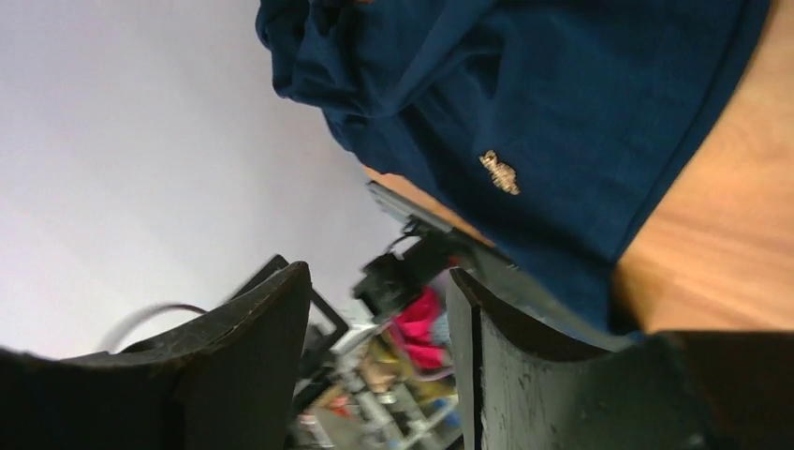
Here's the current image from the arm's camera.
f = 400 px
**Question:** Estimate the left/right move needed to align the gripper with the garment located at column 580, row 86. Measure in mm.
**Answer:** right: 95

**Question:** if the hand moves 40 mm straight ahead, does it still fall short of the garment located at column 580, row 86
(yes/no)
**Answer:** Yes

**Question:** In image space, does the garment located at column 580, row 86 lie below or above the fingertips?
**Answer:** Above

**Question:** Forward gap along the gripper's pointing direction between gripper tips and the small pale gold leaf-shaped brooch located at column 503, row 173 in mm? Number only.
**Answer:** 153

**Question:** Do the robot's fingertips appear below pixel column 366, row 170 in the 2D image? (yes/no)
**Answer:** Yes

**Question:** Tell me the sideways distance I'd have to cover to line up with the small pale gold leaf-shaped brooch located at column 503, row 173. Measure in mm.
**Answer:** right: 93

